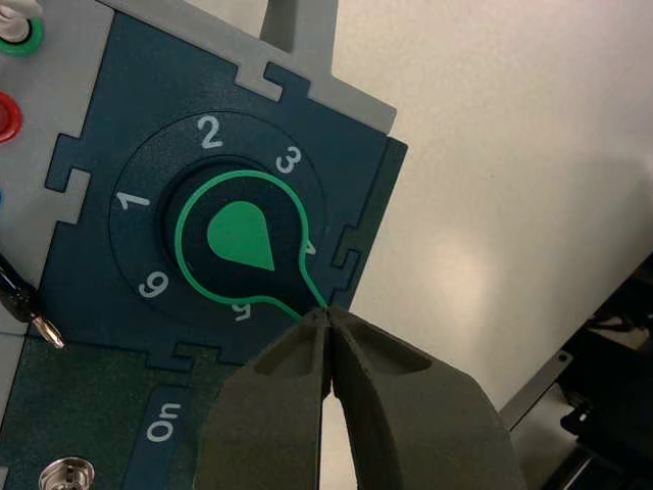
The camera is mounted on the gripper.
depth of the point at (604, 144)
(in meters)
Maybe 0.365 meters.
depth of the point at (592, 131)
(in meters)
Maybe 0.354 meters.
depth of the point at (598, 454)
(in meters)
Maybe 0.438 meters.
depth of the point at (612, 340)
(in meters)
Maybe 0.526 meters.
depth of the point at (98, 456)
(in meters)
Maybe 0.148 meters.
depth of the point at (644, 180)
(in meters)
Maybe 0.403 meters.
